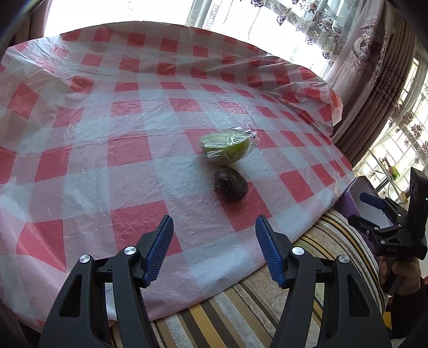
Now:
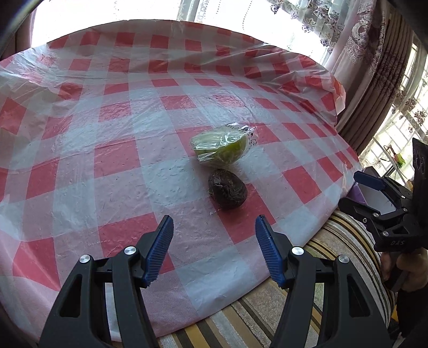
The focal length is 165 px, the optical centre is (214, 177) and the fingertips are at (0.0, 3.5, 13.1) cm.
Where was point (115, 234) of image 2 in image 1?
[127, 218]
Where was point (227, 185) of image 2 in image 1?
[231, 179]
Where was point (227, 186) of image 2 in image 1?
[232, 180]
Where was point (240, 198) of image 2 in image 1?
[242, 191]
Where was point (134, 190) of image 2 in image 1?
[147, 180]
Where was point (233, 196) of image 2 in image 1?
[236, 188]
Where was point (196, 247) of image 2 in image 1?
[201, 232]
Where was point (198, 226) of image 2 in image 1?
[204, 214]
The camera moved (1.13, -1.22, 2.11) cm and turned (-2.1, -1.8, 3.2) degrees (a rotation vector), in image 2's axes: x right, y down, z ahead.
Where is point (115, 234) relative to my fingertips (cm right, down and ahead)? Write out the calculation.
In image 1: (127, 218)
Lens distortion: too large to triangulate
Estimated depth ≈ 11.9 cm
Right of the camera ≈ -8.7 cm
Down from the camera ≈ 5.0 cm
Offset = (right, down, depth) - fingertips = (-8.7, 5.0, 11.9) - (0.0, 3.5, 13.1) = (-8.7, 1.5, -1.2) cm
Between the fingers? no
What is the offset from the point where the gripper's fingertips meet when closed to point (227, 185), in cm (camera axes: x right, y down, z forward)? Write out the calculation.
In image 1: (231, 179)
Lens distortion: small
With the camera's turn undone = (231, 179) rotated by (2.1, 1.8, -3.2) degrees = (236, 172)
Shift in y = 172 - 185 = -13 px
Pixels from centre = 172 - 177 = -5 px
Depth = (focal length × move down - pixels from centre × move ahead) / shift = (165 × (-1.22) - (-5) × 2.11) / (-13) = (-201.3 - (-10.55)) / (-13) = -190.75 / (-13) = 14.7 cm
Right of the camera = (x - centre x) × depth / focal length = (227 - 214) × 14.7 / 165 = 1.2 cm
Down from the camera = (y - centre y) × depth / focal length = (185 - 177) × 14.7 / 165 = 0.7 cm
Offset = (right, down, depth) - fingertips = (1.2, 0.7, 14.7) - (0.0, 3.5, 13.1) = (1.2, -2.8, 1.6) cm
Between the fingers? no
